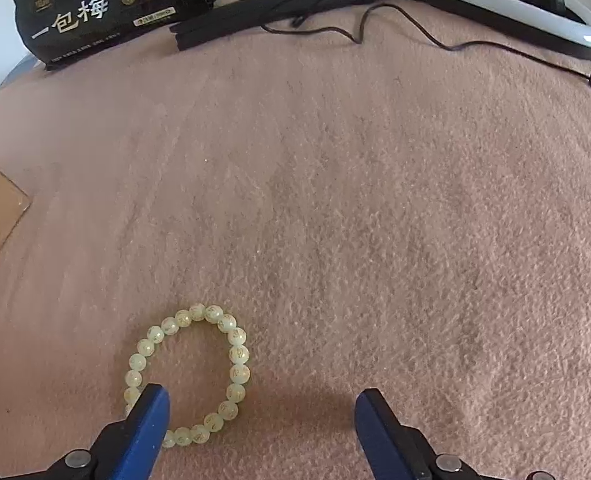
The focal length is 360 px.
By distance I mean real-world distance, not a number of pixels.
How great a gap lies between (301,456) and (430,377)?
57mm

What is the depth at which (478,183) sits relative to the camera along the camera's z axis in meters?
0.161

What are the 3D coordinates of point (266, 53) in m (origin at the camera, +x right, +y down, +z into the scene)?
(-0.018, -0.147, 0.249)

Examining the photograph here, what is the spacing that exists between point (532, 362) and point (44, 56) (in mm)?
536

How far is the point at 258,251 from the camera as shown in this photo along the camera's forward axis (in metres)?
0.159

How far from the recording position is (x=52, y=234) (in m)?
0.193

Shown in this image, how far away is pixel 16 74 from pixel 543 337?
80.5 cm

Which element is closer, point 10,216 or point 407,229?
point 407,229

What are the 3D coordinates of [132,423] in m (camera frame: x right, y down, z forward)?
(-0.043, 0.048, 0.078)

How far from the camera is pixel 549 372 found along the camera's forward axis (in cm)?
11.2

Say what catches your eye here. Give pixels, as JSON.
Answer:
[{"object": "beaded bracelet", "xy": [237, 358]}]

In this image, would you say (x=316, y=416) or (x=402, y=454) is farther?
(x=316, y=416)

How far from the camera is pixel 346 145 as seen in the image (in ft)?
0.607

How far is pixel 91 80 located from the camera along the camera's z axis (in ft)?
0.968

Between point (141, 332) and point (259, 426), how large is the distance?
0.071 meters

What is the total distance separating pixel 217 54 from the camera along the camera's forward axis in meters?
0.262

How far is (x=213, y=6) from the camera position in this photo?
0.320 m
